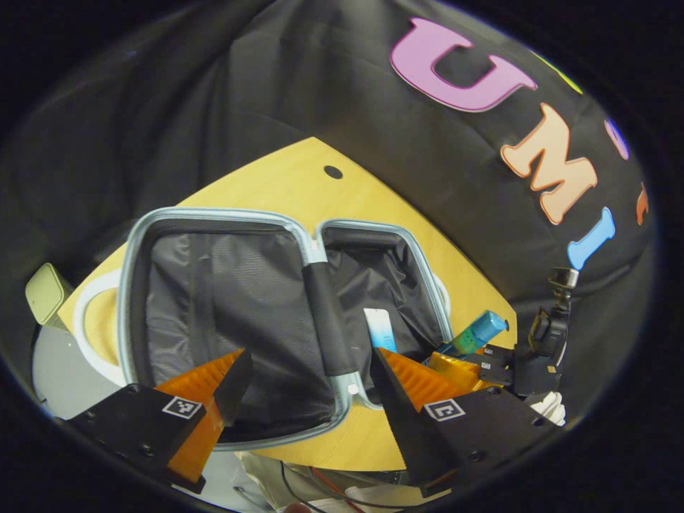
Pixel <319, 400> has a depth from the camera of 21.4 cm.
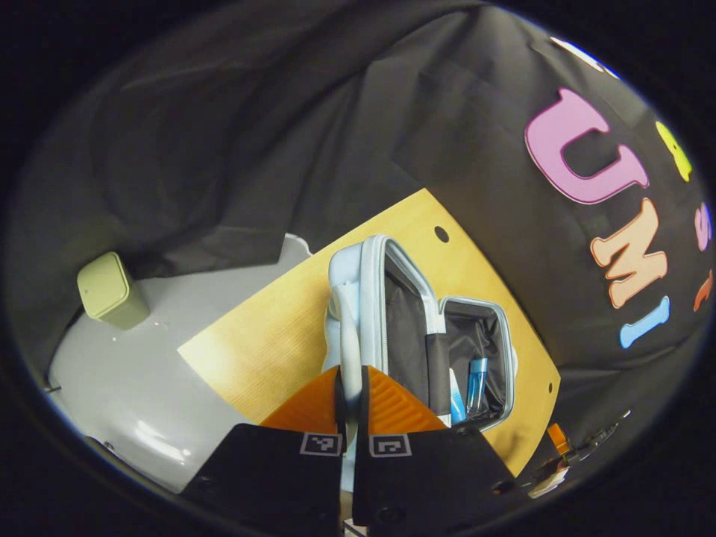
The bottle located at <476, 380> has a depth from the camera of 39.8 cm.
